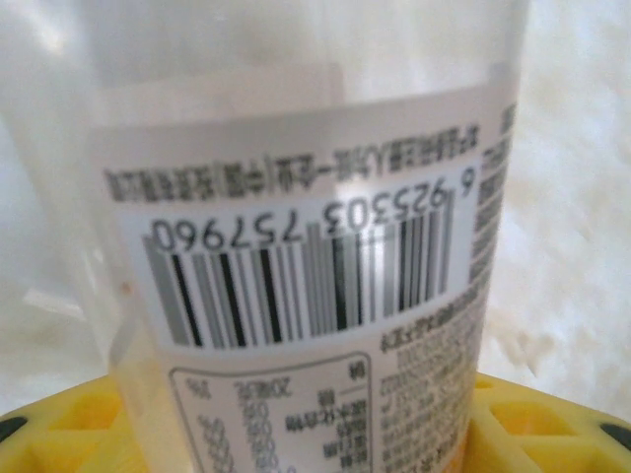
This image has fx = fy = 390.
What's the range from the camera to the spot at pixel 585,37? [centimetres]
16.2 centimetres

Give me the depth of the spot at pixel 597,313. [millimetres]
251 millimetres

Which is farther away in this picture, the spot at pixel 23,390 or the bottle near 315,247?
the spot at pixel 23,390

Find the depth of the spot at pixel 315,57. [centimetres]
12.3 centimetres

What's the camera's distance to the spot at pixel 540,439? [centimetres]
5.9 centimetres

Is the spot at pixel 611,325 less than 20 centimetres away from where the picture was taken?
no

